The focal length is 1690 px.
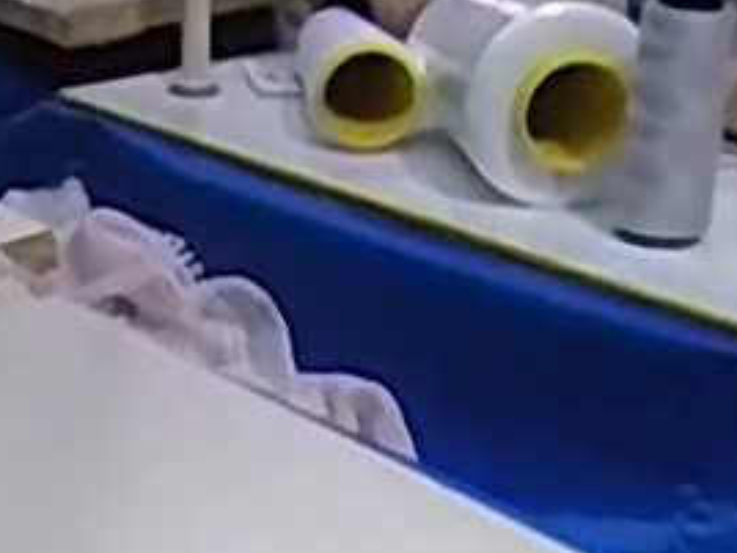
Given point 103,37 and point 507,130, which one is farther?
point 103,37

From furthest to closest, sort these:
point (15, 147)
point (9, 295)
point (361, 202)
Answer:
point (15, 147), point (361, 202), point (9, 295)

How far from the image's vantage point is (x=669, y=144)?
0.743 meters

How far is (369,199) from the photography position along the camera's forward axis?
0.814 m

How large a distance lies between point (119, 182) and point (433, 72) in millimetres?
171

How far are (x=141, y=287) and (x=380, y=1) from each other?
332mm

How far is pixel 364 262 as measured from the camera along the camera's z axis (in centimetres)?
79.3

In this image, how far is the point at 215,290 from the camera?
2.747 ft

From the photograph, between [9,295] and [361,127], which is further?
[361,127]

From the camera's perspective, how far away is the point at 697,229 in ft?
2.521

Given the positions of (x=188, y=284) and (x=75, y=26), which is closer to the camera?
(x=188, y=284)

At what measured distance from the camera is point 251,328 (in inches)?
32.35

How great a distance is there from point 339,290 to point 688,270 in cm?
15.8

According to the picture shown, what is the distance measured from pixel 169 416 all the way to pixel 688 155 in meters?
0.289

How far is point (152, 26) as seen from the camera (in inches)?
40.00

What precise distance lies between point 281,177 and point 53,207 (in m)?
0.163

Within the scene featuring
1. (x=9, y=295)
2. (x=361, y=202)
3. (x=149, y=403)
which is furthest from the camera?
(x=361, y=202)

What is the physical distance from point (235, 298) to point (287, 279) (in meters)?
0.029

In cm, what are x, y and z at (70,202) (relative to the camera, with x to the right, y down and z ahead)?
(-16.2, -4.1, 91.1)

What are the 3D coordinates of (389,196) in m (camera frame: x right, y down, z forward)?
(0.009, -0.038, 0.814)

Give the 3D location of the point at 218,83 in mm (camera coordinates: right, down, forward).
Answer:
(-87, -112, 986)

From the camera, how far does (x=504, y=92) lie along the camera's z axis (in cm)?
78.1

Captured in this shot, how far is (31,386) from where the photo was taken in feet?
1.778
